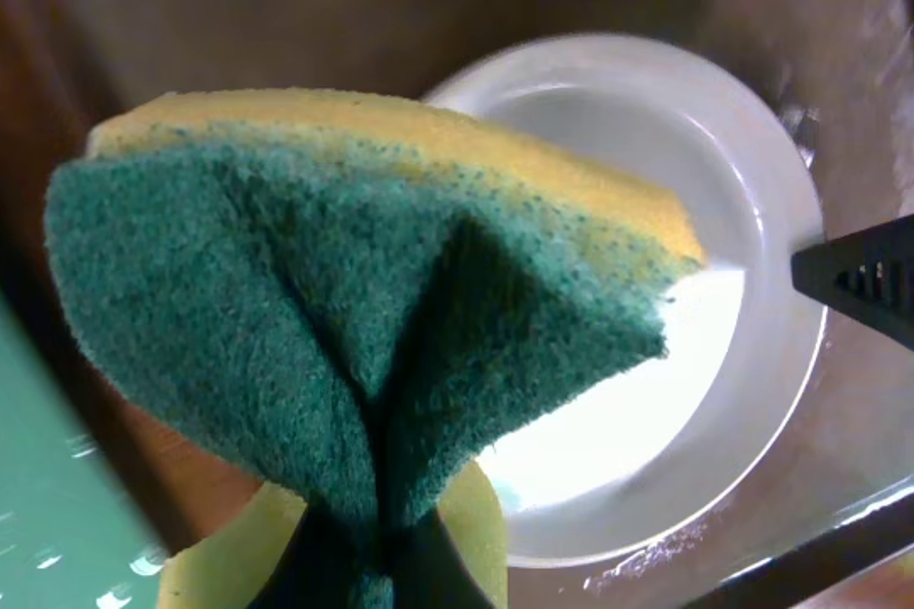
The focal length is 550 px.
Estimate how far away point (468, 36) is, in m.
0.189
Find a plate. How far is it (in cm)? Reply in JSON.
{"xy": [610, 472], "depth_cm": 22.7}
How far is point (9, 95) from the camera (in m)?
0.175
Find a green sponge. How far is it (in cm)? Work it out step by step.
Position in the image: (347, 295)
Edge pixels: (197, 95), (524, 421)
Size in the image = sqrt((524 - 197)**2 + (421 - 95)**2) = 462 px
Physical size ~ 5.4 cm
Distance = focal length * physical size / size in the image = 550 * 5.4 / 462 = 6.4 cm
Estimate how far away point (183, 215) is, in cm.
6.0
